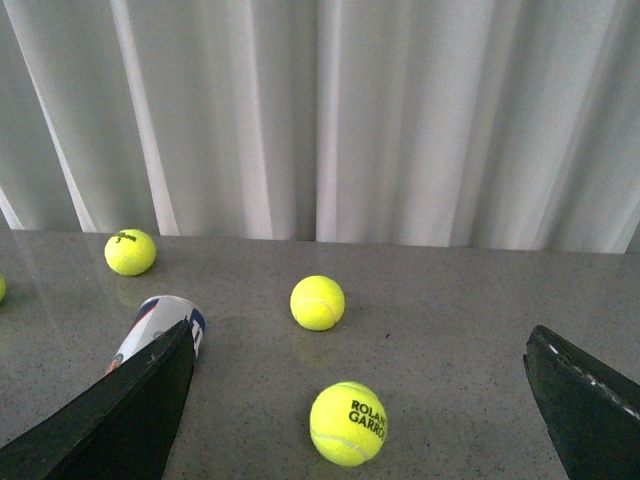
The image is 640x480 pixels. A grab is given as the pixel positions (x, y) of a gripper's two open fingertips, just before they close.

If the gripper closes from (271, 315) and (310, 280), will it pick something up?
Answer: No

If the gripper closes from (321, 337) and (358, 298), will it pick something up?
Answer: No

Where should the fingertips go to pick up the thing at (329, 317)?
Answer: [[286, 307], [349, 304]]

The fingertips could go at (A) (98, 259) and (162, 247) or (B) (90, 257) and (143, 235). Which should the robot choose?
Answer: A

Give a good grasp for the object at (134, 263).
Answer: [[97, 257], [161, 252]]

